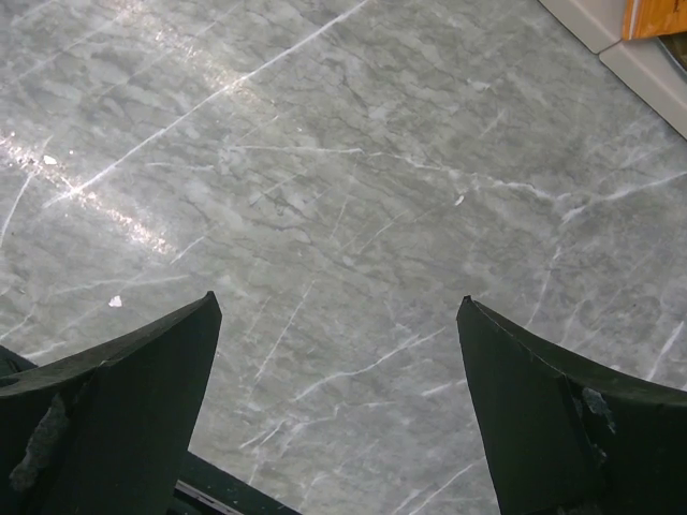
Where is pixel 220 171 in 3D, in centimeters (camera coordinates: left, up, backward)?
(9.2, 5.9, -29.8)

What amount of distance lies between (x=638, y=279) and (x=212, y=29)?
1.231 feet

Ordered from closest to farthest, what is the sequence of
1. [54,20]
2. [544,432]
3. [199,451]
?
[544,432]
[54,20]
[199,451]

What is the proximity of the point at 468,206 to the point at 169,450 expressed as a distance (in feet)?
0.866

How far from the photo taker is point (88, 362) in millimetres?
89

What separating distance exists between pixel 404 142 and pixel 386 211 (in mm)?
52

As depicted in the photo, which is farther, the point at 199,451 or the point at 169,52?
the point at 199,451

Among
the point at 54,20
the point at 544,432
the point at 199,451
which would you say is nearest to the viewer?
the point at 544,432

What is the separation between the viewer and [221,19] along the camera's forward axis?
0.933 feet

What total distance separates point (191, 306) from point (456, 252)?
0.232m

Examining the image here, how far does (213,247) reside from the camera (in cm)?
30.5

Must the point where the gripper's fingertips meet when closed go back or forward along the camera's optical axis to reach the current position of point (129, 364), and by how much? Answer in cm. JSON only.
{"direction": "back", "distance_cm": 5.8}

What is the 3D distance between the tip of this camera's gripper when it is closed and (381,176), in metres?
0.179

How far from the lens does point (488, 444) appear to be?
116 millimetres

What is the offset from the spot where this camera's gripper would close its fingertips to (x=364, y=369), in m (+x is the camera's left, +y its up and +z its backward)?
(-0.016, -0.071, -0.180)

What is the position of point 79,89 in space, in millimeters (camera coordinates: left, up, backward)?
(183, 112, -282)

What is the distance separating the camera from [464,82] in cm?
30.5

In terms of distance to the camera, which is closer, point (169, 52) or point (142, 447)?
point (142, 447)

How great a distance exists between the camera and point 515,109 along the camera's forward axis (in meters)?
0.311

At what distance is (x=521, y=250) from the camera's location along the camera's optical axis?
1.073ft

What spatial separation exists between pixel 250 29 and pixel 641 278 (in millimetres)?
355

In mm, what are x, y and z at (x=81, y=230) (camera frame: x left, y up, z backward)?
(190, 18, -295)

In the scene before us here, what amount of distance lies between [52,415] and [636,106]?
0.392 metres

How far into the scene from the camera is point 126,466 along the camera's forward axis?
0.296ft

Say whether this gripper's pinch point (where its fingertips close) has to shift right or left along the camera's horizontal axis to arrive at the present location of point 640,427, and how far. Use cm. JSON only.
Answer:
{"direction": "right", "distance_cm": 4.3}

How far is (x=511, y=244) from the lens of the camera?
12.82 inches
